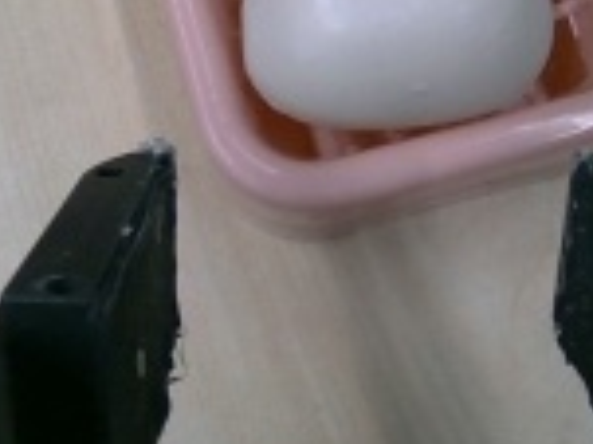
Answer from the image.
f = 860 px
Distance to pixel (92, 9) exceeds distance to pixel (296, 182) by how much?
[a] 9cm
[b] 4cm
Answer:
b
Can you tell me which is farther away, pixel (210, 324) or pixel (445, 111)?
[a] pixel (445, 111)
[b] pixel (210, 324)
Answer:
b
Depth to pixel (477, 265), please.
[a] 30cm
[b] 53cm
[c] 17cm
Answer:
c
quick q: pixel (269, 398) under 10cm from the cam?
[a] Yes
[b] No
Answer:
b
